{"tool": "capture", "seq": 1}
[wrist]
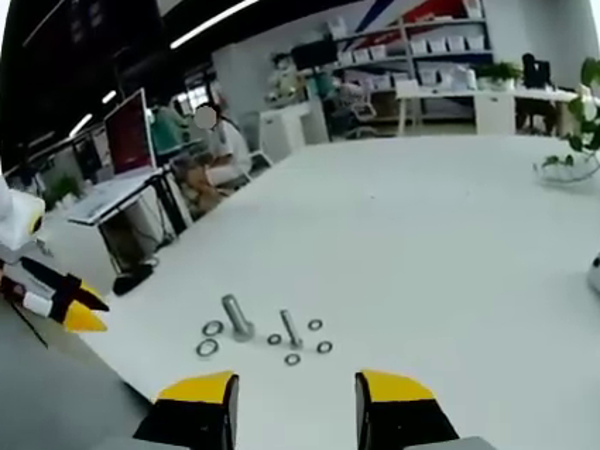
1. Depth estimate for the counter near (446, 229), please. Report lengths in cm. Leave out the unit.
49.6
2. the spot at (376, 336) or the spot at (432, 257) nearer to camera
spot at (376, 336)
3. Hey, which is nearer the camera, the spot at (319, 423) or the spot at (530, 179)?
spot at (319, 423)
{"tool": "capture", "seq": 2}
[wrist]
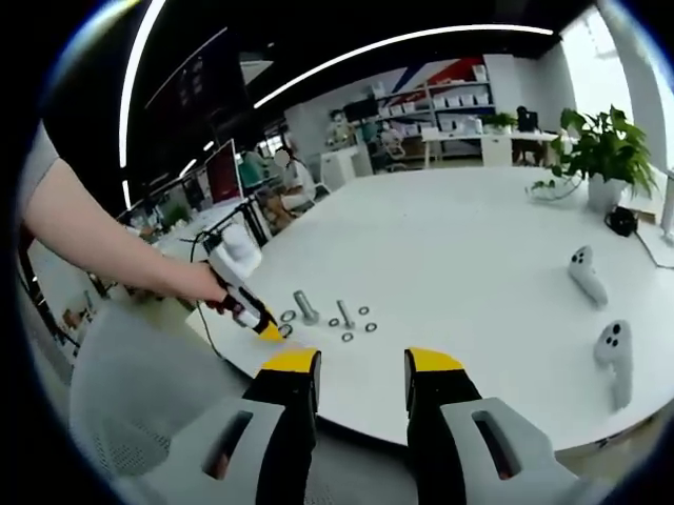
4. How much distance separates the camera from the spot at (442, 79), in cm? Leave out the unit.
375.4
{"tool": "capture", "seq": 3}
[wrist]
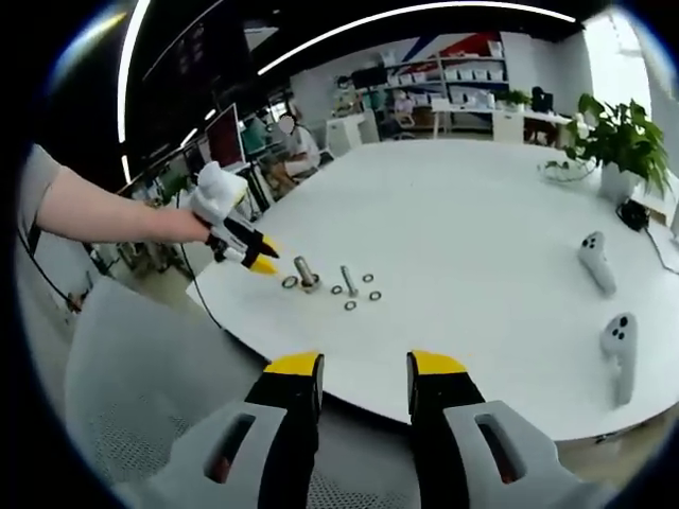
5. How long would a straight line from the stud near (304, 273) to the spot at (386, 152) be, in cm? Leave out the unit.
82.1
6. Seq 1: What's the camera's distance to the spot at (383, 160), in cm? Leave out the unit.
93.4
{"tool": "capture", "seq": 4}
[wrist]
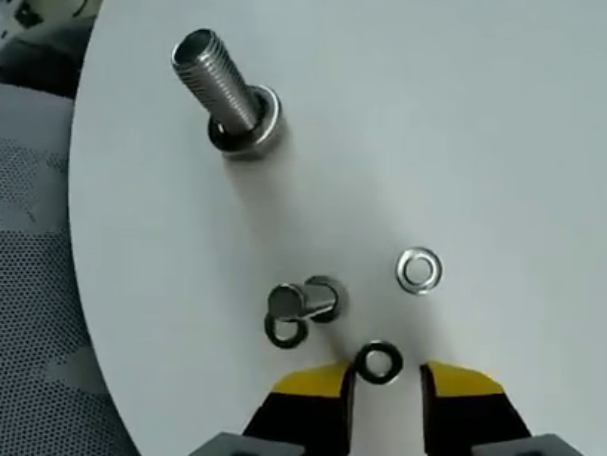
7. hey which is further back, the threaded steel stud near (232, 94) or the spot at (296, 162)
spot at (296, 162)
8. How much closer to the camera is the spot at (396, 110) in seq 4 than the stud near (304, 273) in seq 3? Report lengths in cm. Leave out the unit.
23.2
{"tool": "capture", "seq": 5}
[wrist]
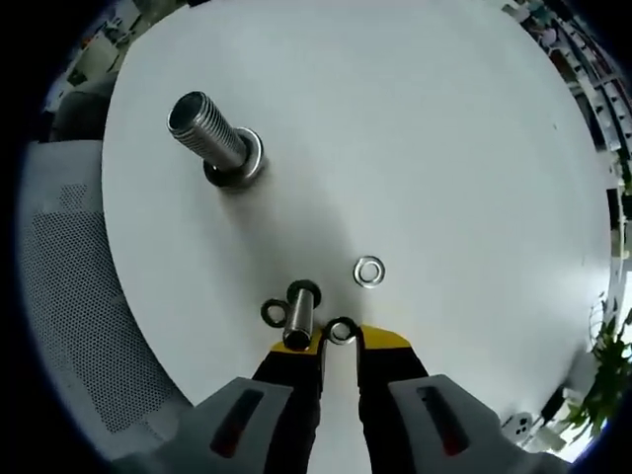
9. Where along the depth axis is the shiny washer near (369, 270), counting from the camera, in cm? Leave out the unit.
12.2
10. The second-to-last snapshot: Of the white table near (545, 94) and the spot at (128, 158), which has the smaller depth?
white table near (545, 94)
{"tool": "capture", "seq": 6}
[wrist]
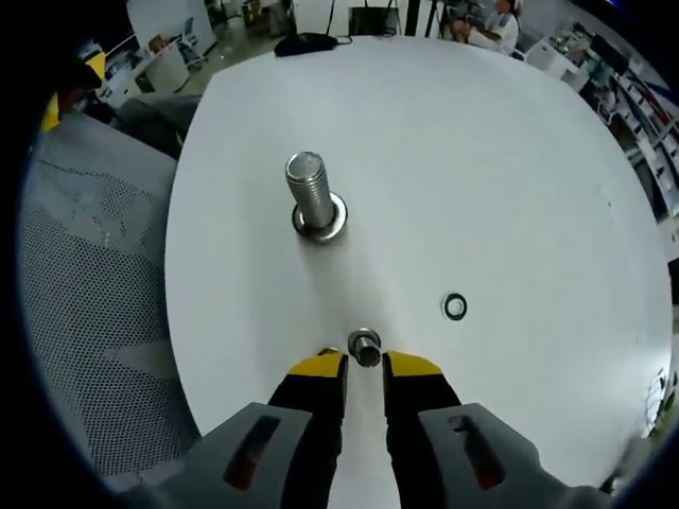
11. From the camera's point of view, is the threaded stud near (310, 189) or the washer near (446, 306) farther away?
washer
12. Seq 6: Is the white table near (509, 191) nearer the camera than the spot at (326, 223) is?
No
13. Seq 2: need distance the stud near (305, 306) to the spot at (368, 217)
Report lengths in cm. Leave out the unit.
45.1
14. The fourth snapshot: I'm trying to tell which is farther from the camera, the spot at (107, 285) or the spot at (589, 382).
spot at (107, 285)
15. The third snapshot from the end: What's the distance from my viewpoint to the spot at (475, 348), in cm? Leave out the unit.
11.0
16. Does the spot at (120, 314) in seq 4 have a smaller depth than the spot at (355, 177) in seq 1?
Yes
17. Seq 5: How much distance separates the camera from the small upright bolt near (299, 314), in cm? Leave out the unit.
7.2
